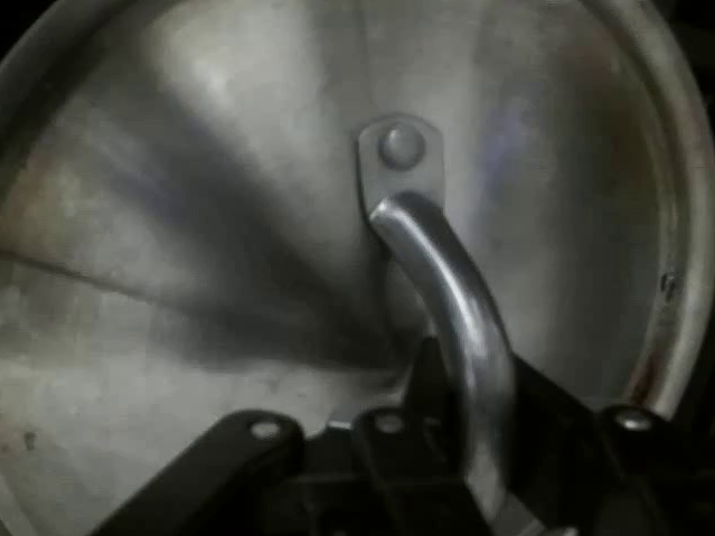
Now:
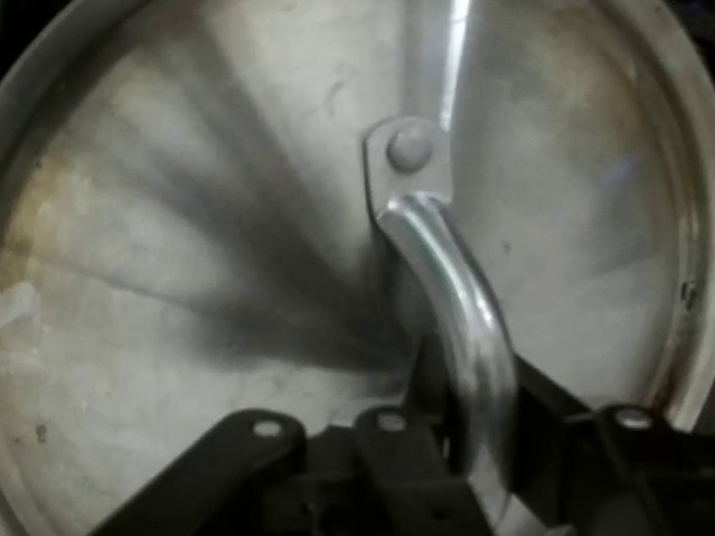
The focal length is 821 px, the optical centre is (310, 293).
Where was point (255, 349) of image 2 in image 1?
moved
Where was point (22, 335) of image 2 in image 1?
moved
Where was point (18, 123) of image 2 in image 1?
moved
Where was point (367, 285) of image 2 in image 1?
moved
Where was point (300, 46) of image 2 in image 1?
moved
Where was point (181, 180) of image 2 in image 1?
moved
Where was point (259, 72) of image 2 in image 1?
moved
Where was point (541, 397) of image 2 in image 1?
on the gripper
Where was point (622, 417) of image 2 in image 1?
on the gripper
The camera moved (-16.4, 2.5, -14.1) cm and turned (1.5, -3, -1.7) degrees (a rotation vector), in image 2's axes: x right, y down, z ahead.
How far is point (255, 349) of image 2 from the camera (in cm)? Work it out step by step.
Match in image 1: it moved, so can't triangulate
Depth ≈ 17.3 cm
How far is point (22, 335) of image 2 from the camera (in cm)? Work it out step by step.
Match in image 1: it moved, so can't triangulate
Depth ≈ 17.0 cm
